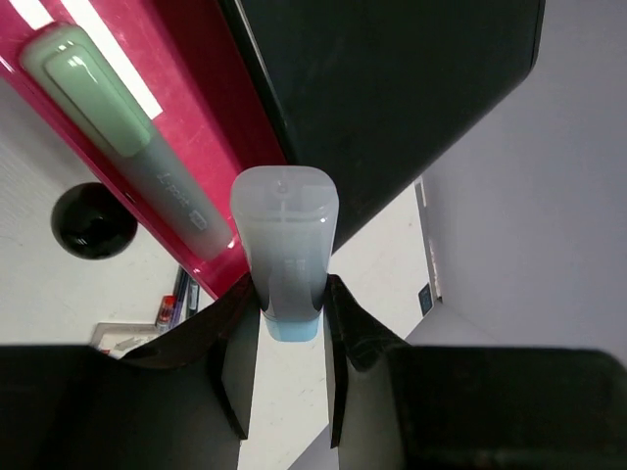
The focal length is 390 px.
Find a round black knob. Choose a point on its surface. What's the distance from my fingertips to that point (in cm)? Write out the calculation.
Where the fingertips would meet: at (292, 282), depth ≈ 14.9 cm
Round black knob: at (94, 227), depth ≈ 14.4 cm
Forward = object depth - fingertip depth = 14.4 - 14.9 = -0.5 cm
Right of the fingertips ≈ -7.5 cm
Down from the fingertips ≈ -2.1 cm
Total distance = sqrt(forward^2 + right^2 + down^2) = sqrt((-0.5)^2 + (-7.5)^2 + (-2.1)^2) = 7.8 cm
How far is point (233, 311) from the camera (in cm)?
10.2
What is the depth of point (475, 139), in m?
0.465
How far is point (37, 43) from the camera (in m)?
0.122
